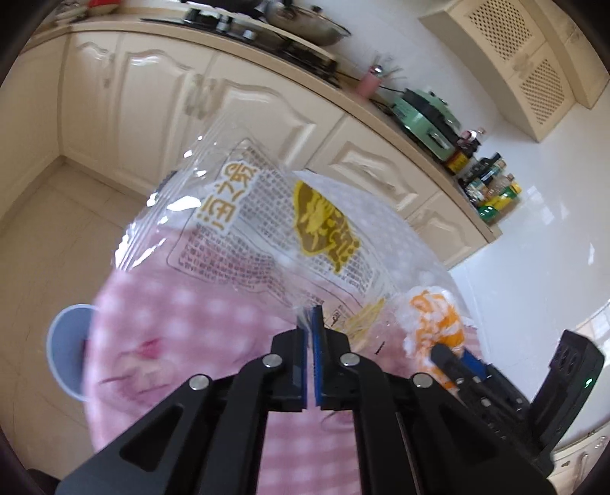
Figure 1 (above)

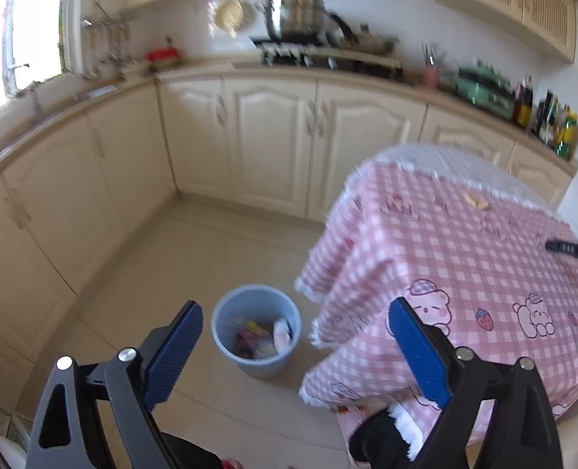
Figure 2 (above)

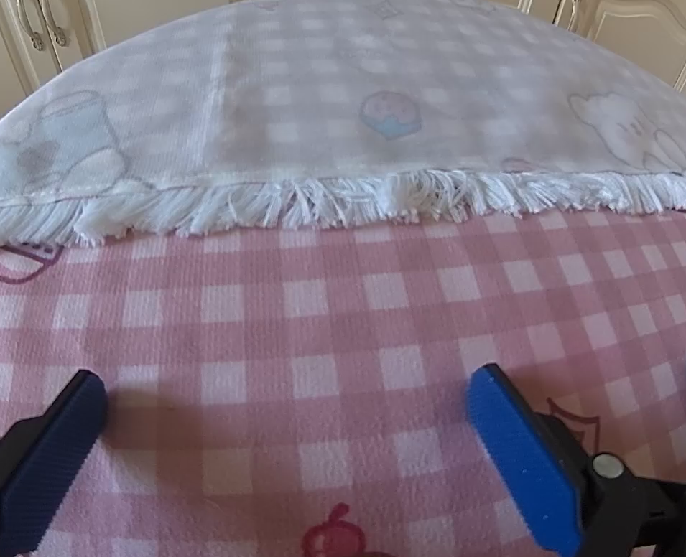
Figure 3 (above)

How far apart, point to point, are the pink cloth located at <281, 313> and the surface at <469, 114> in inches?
About 4.8 inches apart.
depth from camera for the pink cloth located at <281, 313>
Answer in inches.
Estimated at 4.8 inches.
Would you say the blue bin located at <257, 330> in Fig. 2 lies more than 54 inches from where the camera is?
No
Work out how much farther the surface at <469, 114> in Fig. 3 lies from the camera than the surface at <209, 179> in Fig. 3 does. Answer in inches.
About 1.4 inches.
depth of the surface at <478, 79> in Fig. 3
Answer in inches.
Approximately 7.7 inches.
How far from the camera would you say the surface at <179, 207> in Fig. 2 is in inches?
Looks like 55.4 inches.
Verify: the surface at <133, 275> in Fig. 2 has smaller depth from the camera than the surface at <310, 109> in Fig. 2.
No
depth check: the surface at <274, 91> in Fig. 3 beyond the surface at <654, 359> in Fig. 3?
Yes
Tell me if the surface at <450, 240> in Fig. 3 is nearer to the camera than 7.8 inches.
Yes
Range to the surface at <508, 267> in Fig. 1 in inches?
Roughly 26.9 inches.
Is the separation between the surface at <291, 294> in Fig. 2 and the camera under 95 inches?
Yes
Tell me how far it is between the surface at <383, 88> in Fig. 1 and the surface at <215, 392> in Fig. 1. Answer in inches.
About 46.7 inches, straight-line.
